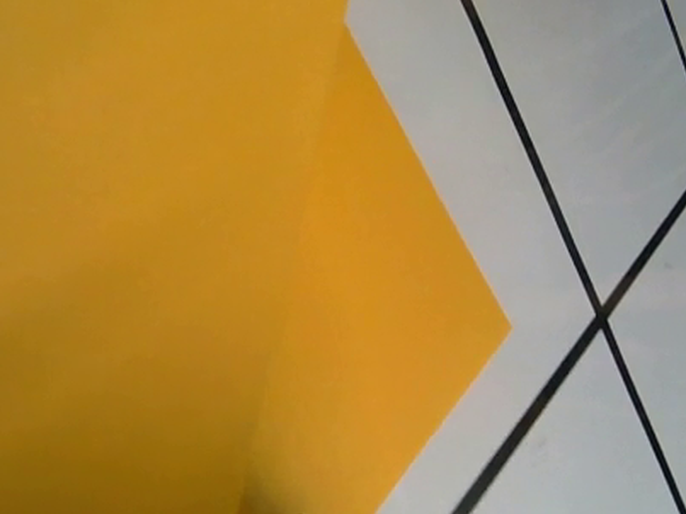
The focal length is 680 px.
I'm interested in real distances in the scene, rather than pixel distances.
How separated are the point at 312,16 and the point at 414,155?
0.031 m

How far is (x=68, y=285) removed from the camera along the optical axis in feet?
0.260

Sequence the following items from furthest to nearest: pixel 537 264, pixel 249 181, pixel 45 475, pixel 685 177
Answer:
1. pixel 685 177
2. pixel 537 264
3. pixel 249 181
4. pixel 45 475

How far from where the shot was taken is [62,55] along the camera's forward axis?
8.3 centimetres

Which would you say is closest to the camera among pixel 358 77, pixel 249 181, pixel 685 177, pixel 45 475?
pixel 45 475

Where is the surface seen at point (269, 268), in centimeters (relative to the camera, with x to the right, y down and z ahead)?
(-1.1, 0.2, 10.2)

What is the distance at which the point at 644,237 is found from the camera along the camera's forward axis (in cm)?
18.6

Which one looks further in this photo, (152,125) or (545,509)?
(545,509)

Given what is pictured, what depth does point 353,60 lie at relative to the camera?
12.2cm

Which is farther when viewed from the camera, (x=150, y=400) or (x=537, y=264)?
(x=537, y=264)

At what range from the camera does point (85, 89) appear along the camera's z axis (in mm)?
85

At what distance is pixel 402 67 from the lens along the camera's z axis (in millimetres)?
131

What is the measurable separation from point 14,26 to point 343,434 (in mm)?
73

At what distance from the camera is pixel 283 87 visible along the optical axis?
0.359 feet

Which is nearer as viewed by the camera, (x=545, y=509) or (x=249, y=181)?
(x=249, y=181)

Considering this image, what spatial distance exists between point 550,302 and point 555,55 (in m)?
0.062

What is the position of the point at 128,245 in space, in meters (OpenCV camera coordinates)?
(-0.028, -0.001, 0.086)

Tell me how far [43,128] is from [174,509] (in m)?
0.051

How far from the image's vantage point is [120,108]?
0.088m

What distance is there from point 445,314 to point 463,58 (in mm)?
55

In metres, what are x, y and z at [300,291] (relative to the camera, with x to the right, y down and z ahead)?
(-0.007, 0.006, 0.106)

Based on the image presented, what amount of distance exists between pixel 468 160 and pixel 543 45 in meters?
0.046

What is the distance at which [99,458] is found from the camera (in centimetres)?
8.0
